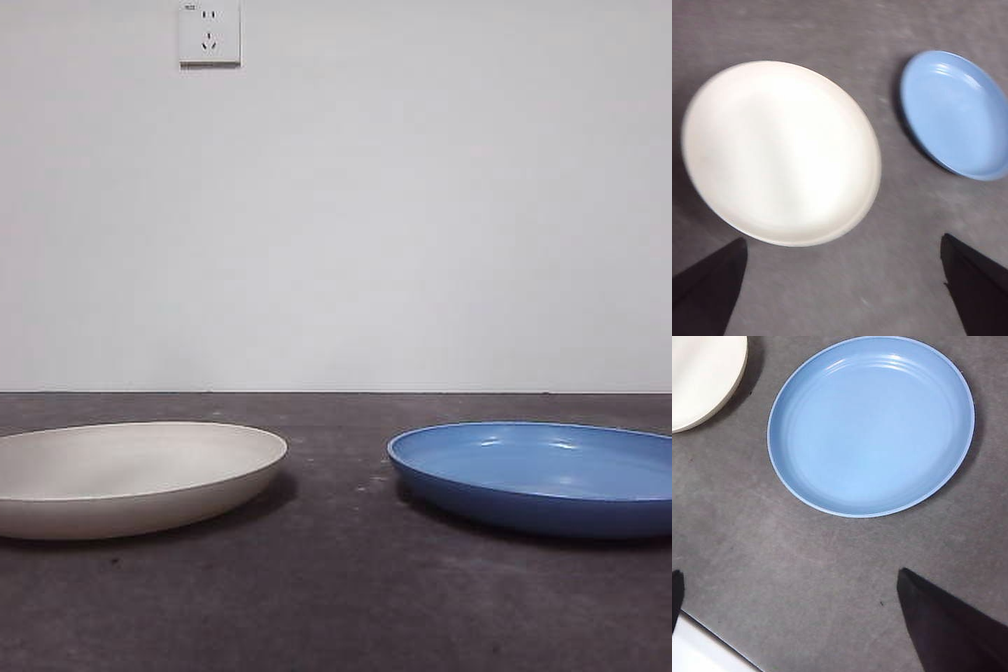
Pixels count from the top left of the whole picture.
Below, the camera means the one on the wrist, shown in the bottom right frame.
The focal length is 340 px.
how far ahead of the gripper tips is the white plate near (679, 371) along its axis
About 38.4 centimeters
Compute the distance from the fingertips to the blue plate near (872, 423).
About 27.0 centimeters
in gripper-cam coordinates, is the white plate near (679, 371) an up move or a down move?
Up
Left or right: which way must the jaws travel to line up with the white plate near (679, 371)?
Left
